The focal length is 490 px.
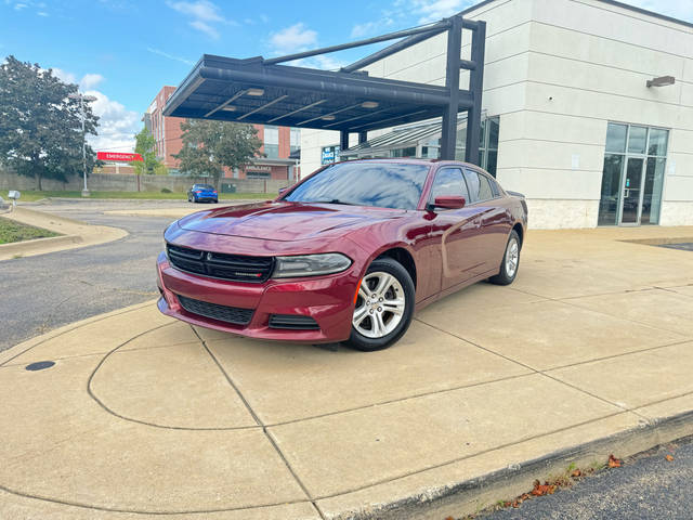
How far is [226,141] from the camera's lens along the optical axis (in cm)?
5609

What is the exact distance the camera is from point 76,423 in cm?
270

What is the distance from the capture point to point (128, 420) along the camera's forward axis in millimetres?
2725

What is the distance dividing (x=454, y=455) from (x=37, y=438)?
83.6 inches

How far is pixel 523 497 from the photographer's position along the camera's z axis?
2309 mm

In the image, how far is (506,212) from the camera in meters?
6.12

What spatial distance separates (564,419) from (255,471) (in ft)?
5.69

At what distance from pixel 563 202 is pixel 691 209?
6.90m

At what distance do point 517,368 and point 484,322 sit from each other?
1223mm

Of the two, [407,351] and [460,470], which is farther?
[407,351]

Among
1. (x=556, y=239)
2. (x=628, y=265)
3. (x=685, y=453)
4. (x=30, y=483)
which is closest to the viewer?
(x=30, y=483)

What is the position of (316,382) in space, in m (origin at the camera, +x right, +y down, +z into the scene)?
(-0.20, 0.81, 3.26)

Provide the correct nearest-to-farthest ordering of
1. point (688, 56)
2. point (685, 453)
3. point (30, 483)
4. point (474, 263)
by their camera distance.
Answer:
point (30, 483), point (685, 453), point (474, 263), point (688, 56)

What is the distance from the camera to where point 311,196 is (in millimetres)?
4926

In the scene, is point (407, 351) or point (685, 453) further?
point (407, 351)

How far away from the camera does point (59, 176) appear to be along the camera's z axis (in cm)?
4781

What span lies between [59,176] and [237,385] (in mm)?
52953

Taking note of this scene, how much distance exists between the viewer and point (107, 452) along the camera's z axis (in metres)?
2.41

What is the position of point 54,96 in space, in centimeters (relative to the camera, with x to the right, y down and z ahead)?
(-2749, -1535, 4656)

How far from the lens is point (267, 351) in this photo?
12.5ft

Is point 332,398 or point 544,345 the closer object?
point 332,398

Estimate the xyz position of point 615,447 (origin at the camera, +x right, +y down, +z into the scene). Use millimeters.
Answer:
(1428, 997, 2623)

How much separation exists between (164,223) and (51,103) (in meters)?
39.8
